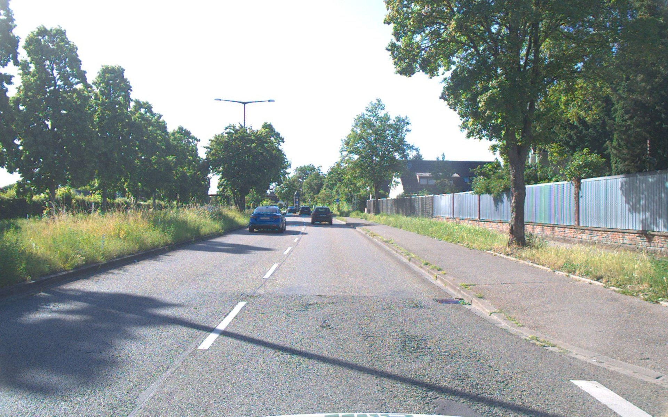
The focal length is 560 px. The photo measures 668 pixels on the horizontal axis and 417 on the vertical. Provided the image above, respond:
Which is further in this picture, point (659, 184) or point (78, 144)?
point (78, 144)

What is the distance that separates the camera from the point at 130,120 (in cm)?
5895

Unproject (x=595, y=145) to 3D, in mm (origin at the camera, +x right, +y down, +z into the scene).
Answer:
(10185, -2263, 22395)

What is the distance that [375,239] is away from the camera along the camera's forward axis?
89.5ft

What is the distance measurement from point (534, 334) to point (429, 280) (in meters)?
5.15

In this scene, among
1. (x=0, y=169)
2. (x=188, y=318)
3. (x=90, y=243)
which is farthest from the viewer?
(x=0, y=169)

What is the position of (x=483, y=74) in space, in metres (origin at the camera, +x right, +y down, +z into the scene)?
(3.75, -3.25, 14.63)

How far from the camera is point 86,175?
1838 inches

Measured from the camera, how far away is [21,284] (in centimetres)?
962

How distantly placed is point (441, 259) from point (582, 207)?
7.26 meters

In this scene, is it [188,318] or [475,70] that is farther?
[475,70]

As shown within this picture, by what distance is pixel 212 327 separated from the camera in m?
7.09

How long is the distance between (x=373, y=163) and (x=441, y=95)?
41550mm

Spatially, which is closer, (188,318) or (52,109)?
(188,318)

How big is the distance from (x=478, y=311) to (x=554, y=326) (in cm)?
148

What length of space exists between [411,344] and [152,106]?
2779 inches

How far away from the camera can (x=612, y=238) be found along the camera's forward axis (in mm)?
17806

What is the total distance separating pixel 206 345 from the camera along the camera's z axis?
20.3 feet

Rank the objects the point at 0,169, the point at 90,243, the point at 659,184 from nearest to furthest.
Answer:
the point at 90,243 → the point at 659,184 → the point at 0,169

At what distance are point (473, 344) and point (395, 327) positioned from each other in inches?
44.3

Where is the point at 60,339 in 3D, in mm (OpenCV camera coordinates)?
(-3220, 1478, 6473)

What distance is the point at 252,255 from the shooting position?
17.4 meters

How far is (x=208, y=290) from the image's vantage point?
1026 cm
